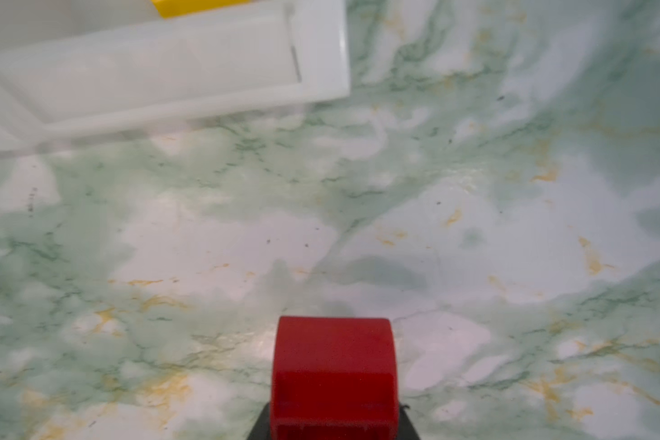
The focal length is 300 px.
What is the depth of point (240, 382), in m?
0.159
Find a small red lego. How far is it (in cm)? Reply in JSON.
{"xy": [334, 408], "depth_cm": 7.4}
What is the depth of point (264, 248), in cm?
14.2
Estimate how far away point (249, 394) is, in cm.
16.0
